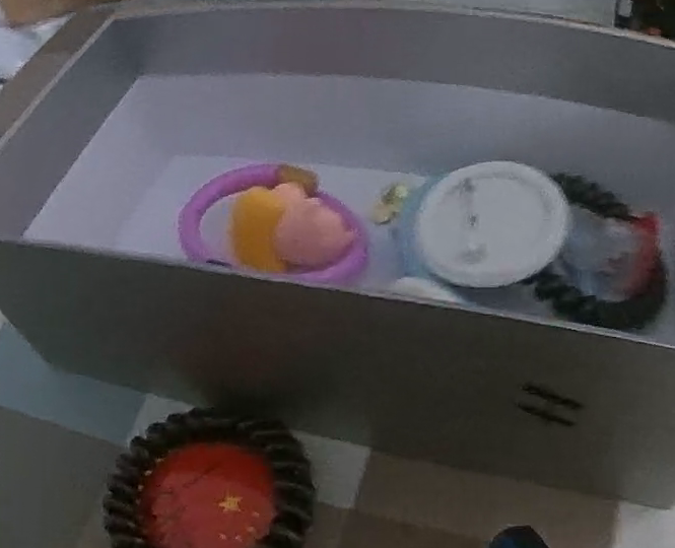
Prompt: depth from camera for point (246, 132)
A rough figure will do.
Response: 21 cm.

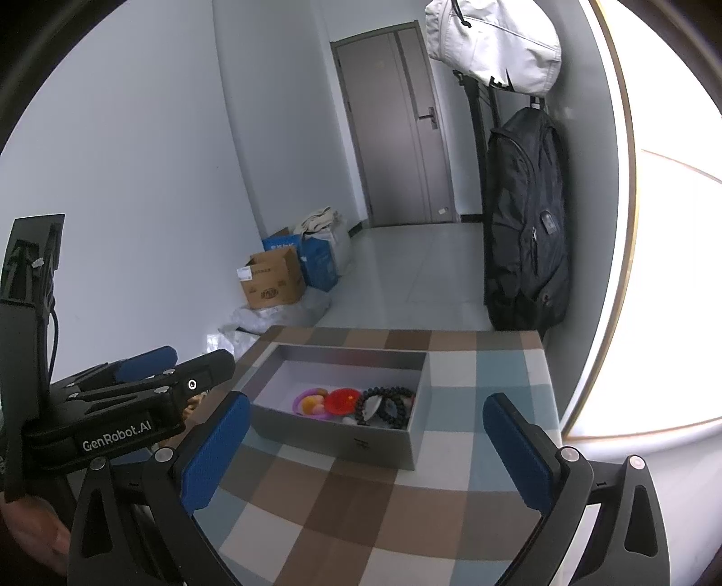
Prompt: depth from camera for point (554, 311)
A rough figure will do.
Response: 44 cm.

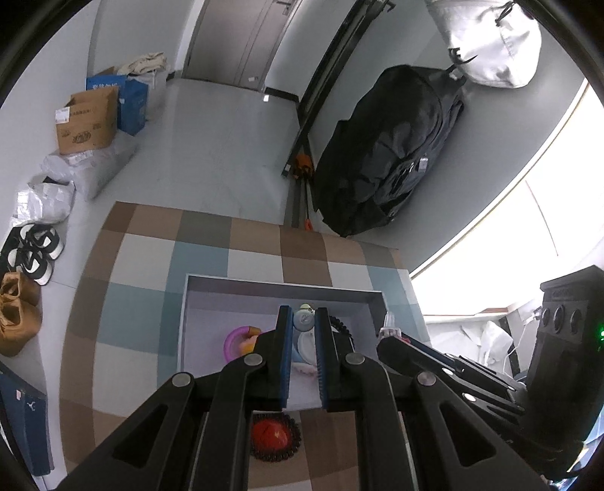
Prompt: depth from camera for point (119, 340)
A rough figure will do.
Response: 15 cm.

